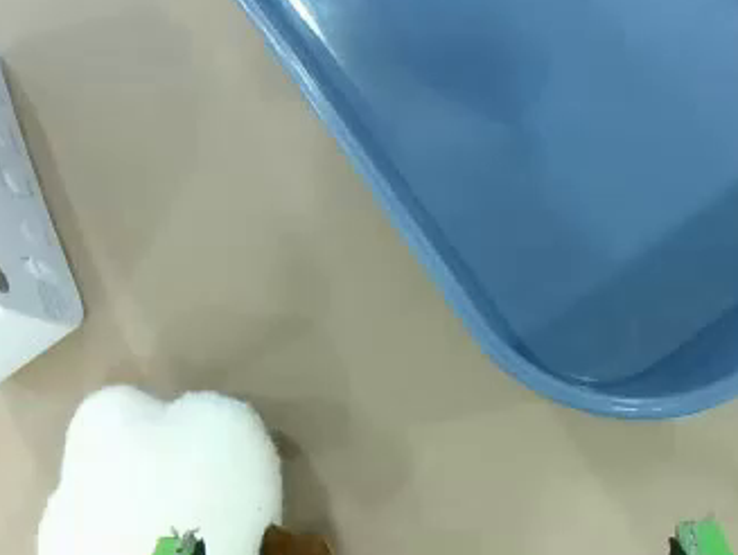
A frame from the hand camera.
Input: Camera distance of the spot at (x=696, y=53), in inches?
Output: 10 inches
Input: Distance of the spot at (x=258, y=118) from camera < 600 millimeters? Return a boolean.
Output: True
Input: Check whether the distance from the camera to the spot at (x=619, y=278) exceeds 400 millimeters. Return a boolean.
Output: False
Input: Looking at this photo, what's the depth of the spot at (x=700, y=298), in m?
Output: 0.23 meters
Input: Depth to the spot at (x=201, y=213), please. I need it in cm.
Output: 27 centimeters
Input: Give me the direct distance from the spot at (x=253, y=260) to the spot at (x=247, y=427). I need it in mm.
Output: 60 millimeters
